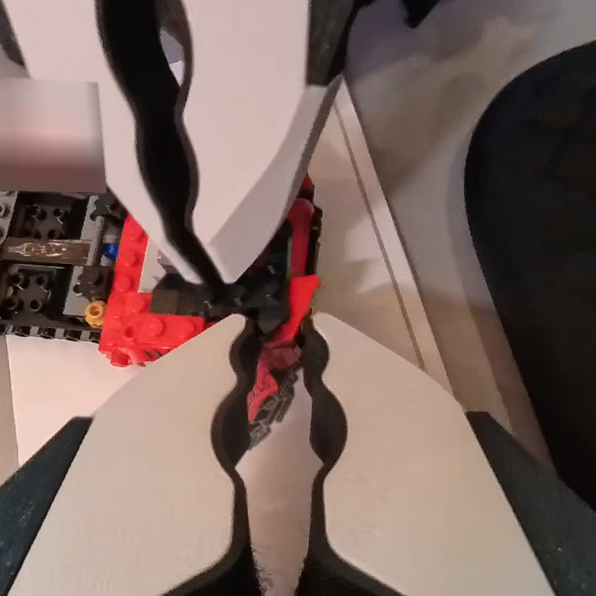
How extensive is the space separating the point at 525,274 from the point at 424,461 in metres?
0.09

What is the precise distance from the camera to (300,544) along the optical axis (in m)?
0.14

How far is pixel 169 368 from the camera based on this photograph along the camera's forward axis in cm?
10.5

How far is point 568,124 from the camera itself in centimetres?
16.9

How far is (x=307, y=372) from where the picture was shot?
0.394 feet

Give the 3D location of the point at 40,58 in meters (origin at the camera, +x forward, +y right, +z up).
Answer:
(0.110, -0.048, 0.043)

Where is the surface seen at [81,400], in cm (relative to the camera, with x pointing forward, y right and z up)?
(16.7, -6.6, -3.2)

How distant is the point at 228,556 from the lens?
0.07 meters

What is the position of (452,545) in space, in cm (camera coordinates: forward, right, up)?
(7.0, 2.0, -3.2)

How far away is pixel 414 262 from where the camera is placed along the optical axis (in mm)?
177

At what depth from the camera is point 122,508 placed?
7.5cm

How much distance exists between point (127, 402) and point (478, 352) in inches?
4.18

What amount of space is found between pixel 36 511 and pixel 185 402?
3.0cm

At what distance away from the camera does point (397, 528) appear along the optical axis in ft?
0.24

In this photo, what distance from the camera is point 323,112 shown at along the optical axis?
10.5 centimetres
